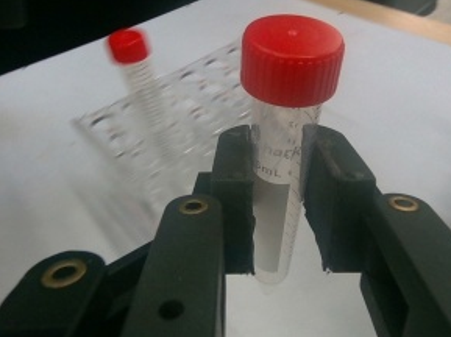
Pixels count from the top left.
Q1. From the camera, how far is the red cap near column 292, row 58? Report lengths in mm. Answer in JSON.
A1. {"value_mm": 58}

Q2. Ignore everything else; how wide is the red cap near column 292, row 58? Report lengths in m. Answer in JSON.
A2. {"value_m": 0.018}

